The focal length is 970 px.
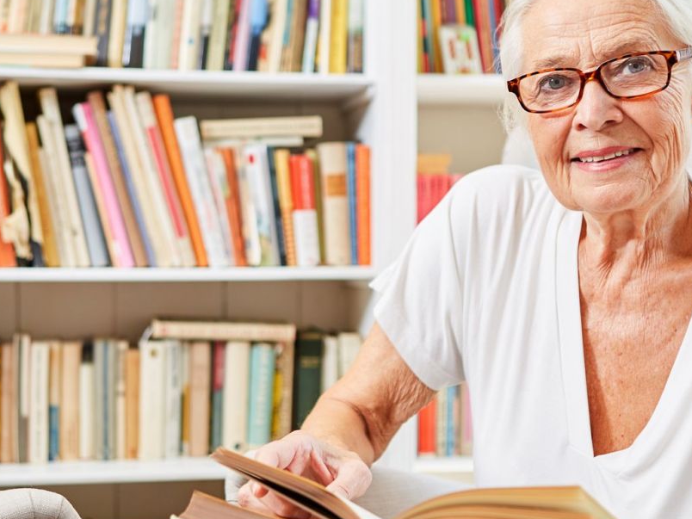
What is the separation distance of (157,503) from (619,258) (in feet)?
4.48

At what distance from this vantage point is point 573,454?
101cm

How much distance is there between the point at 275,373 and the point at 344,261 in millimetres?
262

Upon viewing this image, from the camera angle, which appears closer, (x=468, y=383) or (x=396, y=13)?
(x=468, y=383)

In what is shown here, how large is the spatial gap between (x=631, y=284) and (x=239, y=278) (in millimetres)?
952

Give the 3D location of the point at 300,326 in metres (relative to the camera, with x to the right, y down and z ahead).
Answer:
(-0.10, 0.15, 2.13)

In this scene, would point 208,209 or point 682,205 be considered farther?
point 208,209

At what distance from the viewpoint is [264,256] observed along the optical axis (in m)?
1.88

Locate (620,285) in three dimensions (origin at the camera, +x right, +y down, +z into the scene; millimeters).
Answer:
(289, 27, 1017)

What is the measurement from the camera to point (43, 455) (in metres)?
1.83

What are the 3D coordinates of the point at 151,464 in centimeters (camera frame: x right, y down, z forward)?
(-37, 39, 185)

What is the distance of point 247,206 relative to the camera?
1.87 metres

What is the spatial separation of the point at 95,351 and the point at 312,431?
0.96 m

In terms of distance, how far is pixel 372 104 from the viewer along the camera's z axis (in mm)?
1897

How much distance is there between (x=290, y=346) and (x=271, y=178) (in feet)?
1.10

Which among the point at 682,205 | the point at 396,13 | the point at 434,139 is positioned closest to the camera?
the point at 682,205

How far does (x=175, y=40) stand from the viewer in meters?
1.84

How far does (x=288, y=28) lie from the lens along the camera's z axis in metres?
1.87

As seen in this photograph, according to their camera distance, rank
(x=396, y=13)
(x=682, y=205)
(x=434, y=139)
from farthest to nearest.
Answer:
(x=434, y=139) > (x=396, y=13) > (x=682, y=205)

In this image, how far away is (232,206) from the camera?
1.87 meters

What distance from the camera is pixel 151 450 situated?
1.87 meters

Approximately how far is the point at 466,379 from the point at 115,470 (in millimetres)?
899

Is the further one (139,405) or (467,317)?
(139,405)
